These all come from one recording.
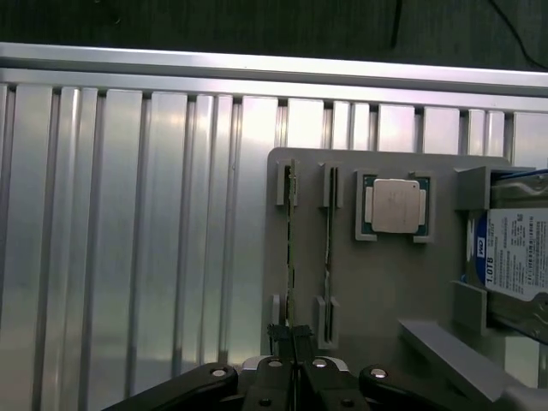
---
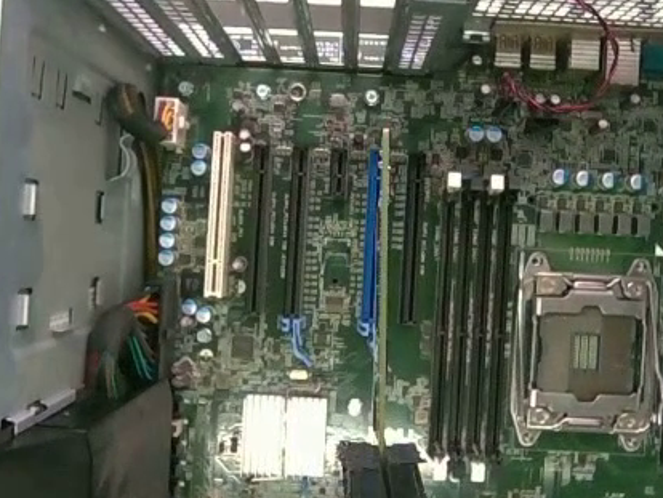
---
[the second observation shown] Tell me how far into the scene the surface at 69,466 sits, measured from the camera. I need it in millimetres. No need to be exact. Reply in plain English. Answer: Estimated at 222 millimetres.
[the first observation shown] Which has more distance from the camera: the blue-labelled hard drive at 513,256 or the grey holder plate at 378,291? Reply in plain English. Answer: The grey holder plate is further.
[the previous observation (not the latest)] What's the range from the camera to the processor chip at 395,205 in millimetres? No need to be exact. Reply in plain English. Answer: Estimated at 272 millimetres.
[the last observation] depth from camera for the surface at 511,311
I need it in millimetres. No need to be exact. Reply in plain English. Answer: Its depth is about 337 millimetres.
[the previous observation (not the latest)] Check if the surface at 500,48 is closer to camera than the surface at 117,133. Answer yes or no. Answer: No
